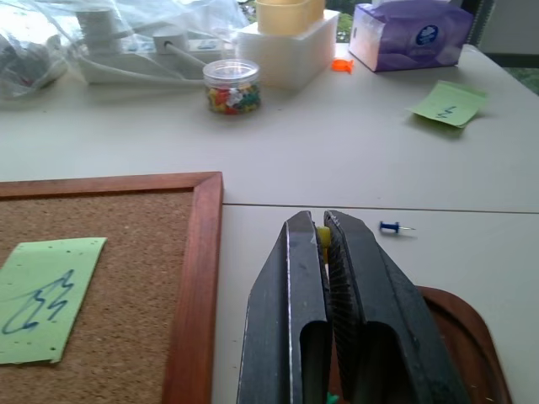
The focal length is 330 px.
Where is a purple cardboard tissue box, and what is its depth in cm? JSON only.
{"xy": [410, 34], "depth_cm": 41.8}
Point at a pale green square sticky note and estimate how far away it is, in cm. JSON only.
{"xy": [47, 295], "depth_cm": 17.4}
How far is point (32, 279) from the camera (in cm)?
18.2
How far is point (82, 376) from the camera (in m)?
0.14
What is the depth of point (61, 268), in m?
0.19
